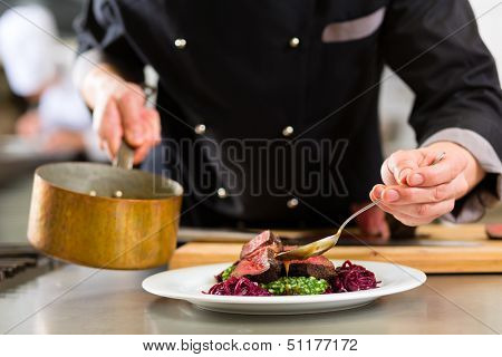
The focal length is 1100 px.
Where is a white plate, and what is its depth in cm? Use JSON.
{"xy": [277, 305], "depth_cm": 104.4}
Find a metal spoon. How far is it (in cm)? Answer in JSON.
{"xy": [329, 239], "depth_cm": 116.8}
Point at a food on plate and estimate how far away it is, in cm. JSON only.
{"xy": [288, 273], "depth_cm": 111.4}
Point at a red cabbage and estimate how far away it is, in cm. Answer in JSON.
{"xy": [238, 288], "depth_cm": 108.0}
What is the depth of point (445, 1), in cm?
145.1
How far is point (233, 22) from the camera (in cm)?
149.3
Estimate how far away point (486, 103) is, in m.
1.375
